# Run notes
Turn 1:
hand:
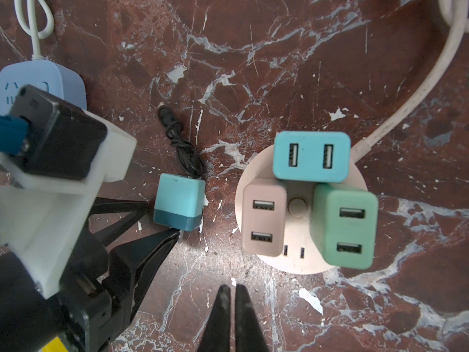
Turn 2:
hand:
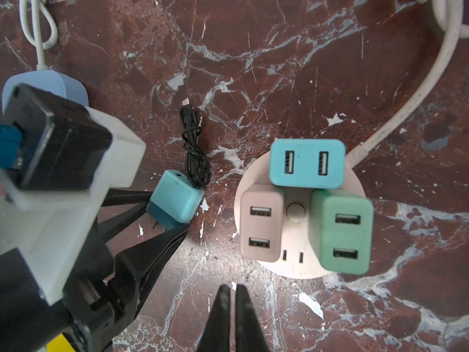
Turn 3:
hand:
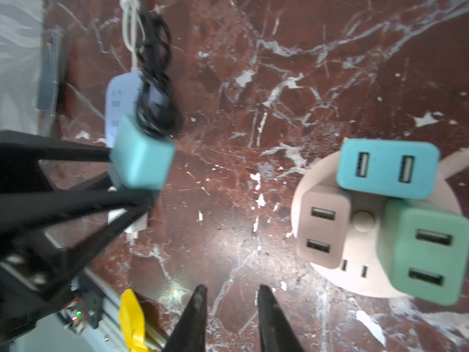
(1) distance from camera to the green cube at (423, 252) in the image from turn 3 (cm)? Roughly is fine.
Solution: 10 cm
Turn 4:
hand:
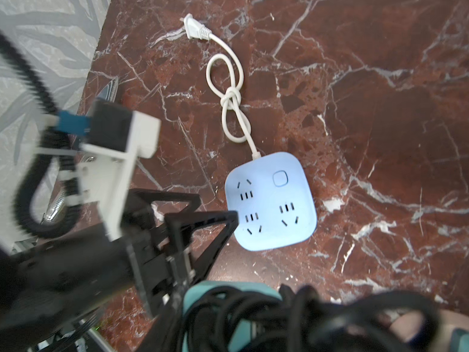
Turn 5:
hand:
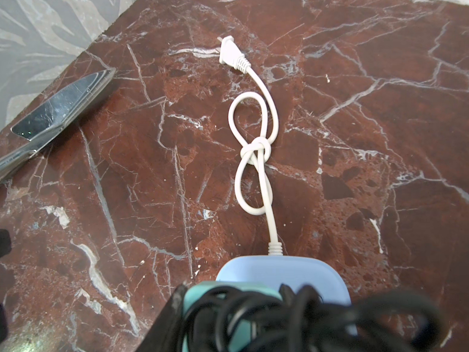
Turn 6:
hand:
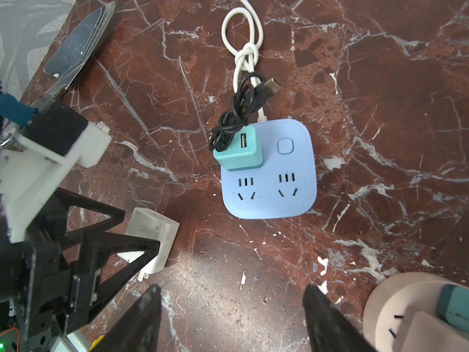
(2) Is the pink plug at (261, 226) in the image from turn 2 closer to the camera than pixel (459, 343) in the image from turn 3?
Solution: yes
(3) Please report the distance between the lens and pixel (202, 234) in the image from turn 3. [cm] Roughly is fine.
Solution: 25 cm
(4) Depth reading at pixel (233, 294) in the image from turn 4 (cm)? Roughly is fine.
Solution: 8 cm
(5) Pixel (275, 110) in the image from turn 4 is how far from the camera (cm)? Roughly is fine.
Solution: 28 cm
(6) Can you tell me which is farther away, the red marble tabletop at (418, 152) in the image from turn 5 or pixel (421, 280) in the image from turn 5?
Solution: the red marble tabletop at (418, 152) in the image from turn 5
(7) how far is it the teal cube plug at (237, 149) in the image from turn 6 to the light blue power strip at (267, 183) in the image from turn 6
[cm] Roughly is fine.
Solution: 6 cm
